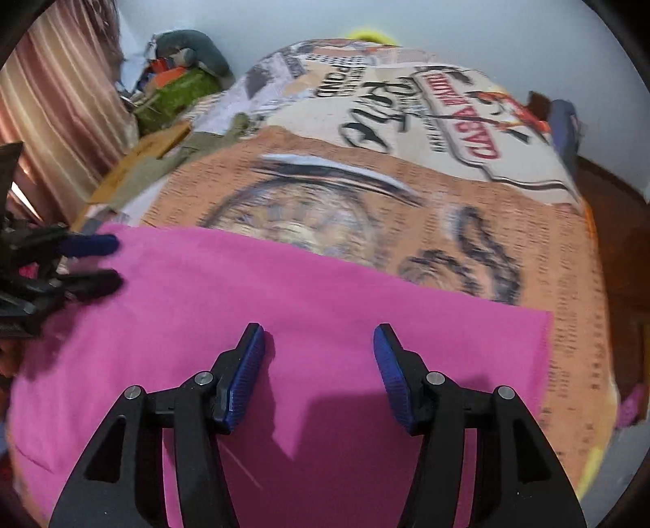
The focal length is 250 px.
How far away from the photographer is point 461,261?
0.461 ft

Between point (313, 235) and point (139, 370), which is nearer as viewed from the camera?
point (139, 370)

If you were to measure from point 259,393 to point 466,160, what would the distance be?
0.815 ft

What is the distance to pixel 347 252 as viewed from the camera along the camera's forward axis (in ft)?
0.51

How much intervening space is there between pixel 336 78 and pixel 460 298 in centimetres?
45.8

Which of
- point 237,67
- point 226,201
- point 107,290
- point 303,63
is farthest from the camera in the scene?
point 237,67

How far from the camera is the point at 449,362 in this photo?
10.0cm

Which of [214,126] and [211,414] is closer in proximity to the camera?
[211,414]

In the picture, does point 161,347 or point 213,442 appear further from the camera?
point 161,347

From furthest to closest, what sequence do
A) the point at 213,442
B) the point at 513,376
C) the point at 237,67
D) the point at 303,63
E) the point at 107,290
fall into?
the point at 237,67
the point at 303,63
the point at 107,290
the point at 513,376
the point at 213,442

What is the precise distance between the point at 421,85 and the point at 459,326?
0.38 metres

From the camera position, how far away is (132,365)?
0.334ft

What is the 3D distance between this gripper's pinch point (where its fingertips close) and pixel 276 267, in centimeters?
4.6

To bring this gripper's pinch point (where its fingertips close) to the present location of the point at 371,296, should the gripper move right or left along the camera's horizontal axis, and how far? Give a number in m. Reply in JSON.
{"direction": "right", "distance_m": 0.027}

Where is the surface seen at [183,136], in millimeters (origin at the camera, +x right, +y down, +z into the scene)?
(-416, -412, 615)

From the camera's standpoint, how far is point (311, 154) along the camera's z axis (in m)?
0.19

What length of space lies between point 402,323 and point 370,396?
0.127 feet

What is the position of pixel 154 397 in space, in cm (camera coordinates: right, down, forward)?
(-5.7, 4.4, 6.5)

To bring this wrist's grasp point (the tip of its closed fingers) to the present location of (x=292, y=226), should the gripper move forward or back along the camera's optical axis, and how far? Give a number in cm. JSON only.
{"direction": "forward", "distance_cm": 3.5}

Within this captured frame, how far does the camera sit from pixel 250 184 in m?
0.18

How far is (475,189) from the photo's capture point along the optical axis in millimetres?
163

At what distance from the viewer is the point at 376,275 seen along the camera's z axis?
13.3cm

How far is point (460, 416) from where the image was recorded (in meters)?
0.06

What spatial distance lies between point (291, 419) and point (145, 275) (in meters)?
0.13

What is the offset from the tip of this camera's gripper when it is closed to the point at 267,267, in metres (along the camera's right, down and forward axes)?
(-0.029, -0.038, 0.009)

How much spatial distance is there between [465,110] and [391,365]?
0.31 metres

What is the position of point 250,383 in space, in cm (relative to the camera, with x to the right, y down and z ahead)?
(-2.6, 4.5, 8.9)
